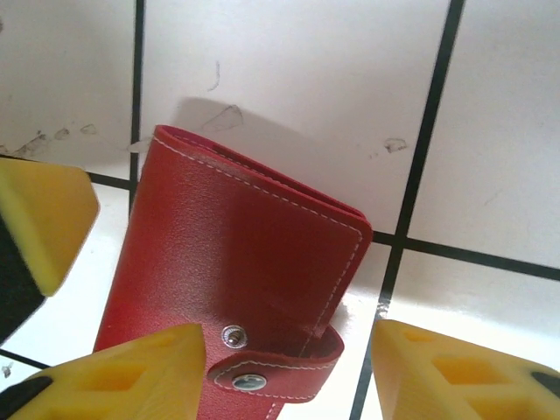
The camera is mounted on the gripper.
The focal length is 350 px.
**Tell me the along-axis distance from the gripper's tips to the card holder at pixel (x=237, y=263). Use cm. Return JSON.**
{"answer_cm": 1.7}

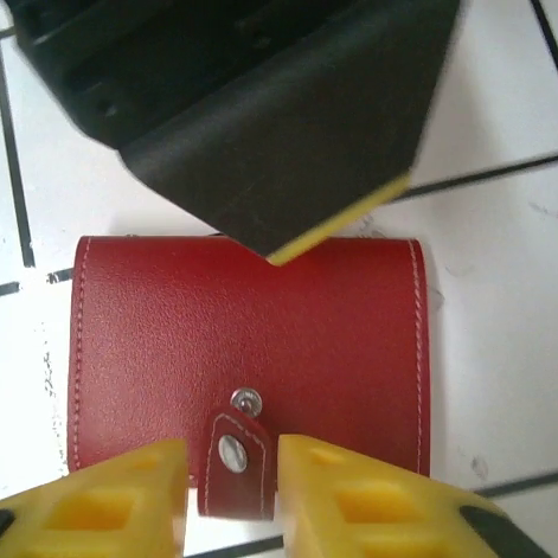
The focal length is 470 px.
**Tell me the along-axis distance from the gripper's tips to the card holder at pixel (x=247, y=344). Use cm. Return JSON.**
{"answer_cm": 4.5}

